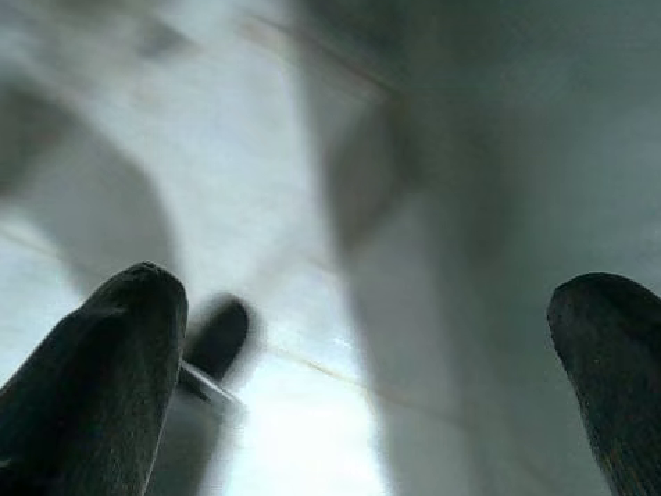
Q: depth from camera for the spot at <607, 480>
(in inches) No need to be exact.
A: roughly 3 inches
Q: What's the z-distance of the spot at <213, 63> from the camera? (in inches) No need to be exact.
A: roughly 25 inches
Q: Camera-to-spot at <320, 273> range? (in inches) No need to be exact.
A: roughly 26 inches
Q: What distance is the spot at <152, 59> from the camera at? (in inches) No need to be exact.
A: roughly 25 inches
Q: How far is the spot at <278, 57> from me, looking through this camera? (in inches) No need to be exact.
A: roughly 26 inches
